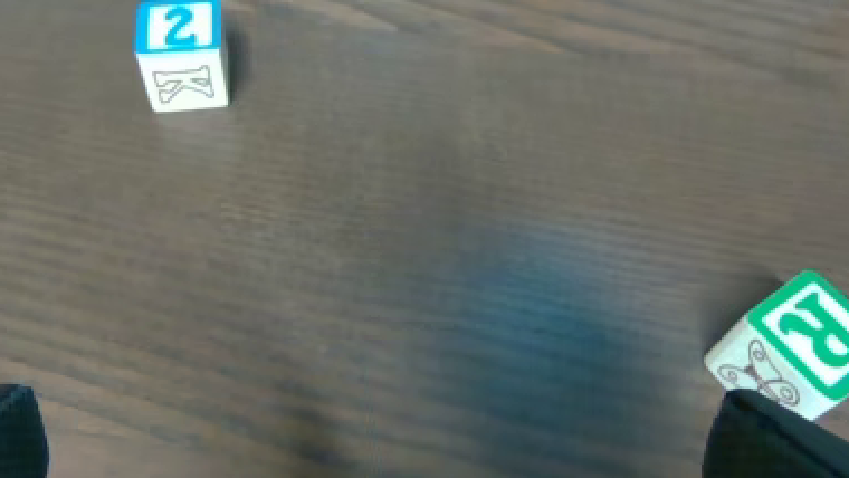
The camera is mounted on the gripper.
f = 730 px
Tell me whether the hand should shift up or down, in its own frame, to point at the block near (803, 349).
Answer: down
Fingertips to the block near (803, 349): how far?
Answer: 0.150 m
